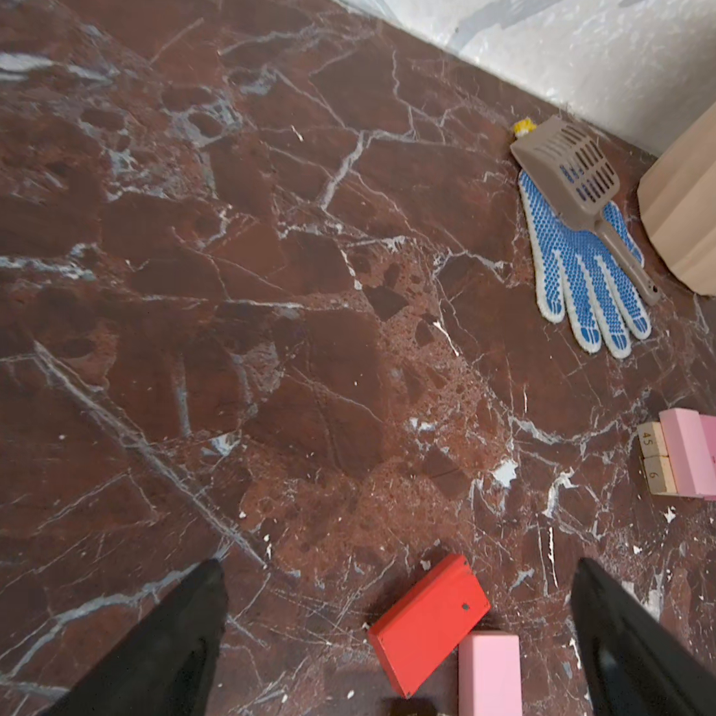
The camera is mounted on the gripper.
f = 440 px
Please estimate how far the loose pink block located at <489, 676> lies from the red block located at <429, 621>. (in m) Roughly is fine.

~0.04 m.

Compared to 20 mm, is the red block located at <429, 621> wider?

Yes.

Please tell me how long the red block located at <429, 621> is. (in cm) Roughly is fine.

~6 cm.

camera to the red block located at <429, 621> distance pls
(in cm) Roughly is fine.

~21 cm.

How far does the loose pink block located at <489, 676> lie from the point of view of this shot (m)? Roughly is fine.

~0.22 m.

